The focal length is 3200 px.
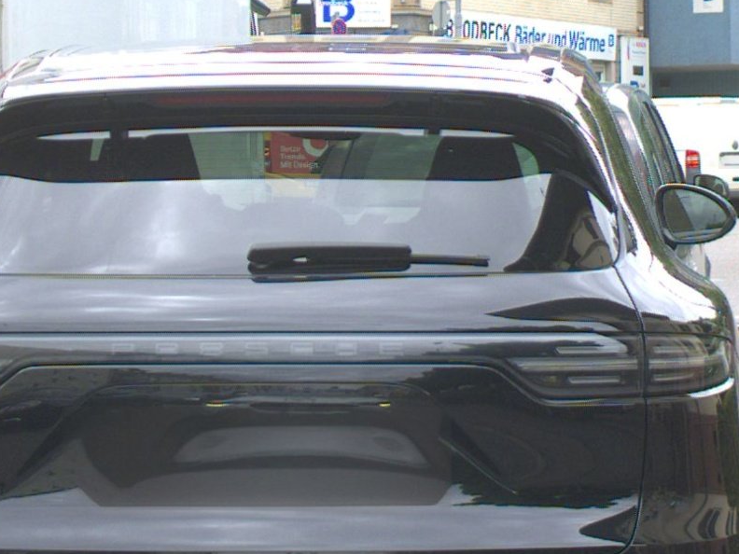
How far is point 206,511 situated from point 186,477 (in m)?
0.08

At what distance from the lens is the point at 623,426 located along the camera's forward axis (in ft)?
19.1

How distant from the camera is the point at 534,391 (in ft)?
18.9

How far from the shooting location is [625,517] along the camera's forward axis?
19.0ft

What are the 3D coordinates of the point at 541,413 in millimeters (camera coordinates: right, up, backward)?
(315, -249, -5869)

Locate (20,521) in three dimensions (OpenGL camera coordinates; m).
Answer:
(-0.63, -0.44, -5.82)

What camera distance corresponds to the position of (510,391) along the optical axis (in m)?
5.75

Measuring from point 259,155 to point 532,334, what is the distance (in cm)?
60

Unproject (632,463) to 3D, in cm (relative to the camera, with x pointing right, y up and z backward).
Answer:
(47, -33, -579)

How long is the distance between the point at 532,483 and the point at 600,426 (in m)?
0.16

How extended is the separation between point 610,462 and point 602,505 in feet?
0.37

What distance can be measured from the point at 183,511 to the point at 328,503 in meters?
0.26

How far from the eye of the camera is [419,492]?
582 cm

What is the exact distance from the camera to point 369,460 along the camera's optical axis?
575cm

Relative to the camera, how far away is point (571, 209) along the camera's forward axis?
6065 mm

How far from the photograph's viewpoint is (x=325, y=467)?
587cm

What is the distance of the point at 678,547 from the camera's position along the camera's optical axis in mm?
5833

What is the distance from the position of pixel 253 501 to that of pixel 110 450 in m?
0.33
